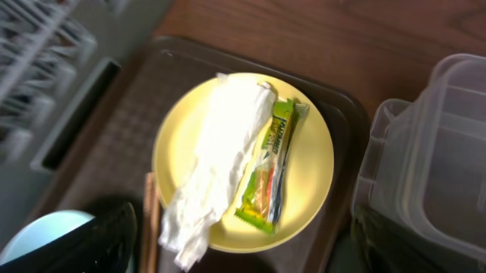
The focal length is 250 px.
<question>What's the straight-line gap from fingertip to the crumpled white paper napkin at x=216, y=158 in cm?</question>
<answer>16.7 cm</answer>
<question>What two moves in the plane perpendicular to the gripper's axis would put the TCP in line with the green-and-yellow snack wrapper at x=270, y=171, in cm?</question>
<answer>Right 2.9 cm, down 6.4 cm</answer>
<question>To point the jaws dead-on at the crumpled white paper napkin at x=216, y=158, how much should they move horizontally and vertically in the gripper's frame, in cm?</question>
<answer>Left 2.6 cm, down 5.9 cm</answer>
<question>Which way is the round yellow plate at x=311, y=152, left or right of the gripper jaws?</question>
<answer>Right</answer>
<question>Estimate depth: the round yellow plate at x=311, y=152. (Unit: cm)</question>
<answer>25.4 cm</answer>
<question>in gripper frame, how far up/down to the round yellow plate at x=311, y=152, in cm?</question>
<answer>Down 5.0 cm</answer>
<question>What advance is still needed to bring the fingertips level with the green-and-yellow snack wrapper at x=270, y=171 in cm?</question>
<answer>13.9 cm</answer>
